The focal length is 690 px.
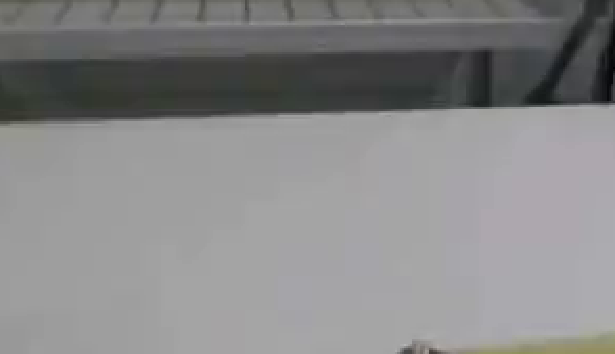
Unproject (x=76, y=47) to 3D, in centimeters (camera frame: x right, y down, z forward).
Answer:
(-27.3, -15.4, 86.3)

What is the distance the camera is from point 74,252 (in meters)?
0.32

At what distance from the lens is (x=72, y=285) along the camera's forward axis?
294 mm

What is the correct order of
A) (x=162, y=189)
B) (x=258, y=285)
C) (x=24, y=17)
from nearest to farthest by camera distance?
(x=258, y=285), (x=162, y=189), (x=24, y=17)

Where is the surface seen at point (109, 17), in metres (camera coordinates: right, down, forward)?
(-0.245, -0.199, 0.905)

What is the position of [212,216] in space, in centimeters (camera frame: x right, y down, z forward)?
(-4.5, 2.0, 34.3)

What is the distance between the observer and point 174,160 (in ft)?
1.32

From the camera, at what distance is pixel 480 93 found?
1291 mm

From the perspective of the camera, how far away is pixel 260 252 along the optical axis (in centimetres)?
31.4

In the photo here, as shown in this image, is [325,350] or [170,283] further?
[170,283]

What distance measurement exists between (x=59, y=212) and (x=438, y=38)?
0.65 m

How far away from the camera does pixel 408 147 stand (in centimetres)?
41.5

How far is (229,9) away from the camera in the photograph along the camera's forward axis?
0.95 meters

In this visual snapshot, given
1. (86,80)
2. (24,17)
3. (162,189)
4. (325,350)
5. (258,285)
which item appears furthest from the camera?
(86,80)

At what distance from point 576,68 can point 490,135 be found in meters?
0.99

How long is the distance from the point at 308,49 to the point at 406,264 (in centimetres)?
61.6

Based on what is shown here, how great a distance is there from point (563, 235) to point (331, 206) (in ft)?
0.38

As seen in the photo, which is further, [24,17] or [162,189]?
[24,17]

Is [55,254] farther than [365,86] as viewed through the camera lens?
No

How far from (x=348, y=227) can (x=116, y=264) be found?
0.11 m

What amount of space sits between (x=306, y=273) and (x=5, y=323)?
0.12 m

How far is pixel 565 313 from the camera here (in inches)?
10.63

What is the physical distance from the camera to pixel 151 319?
27.3 centimetres
